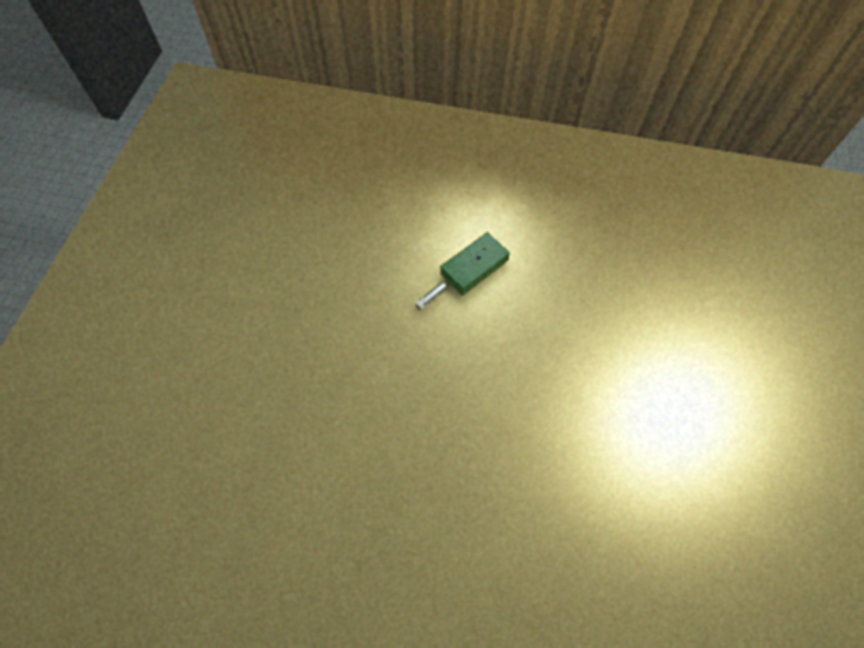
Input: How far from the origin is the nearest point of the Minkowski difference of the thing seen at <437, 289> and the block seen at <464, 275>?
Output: 1.1 centimeters.
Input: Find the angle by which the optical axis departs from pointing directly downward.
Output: 27 deg.
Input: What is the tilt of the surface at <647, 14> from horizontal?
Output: 90 deg.
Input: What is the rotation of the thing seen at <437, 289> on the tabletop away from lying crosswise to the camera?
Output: 43 deg.
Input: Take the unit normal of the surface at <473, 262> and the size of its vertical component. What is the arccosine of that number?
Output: 2 deg.
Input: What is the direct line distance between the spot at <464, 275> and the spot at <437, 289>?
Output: 4.3 centimeters.
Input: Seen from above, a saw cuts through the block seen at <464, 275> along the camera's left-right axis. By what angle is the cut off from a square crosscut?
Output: 48 deg.
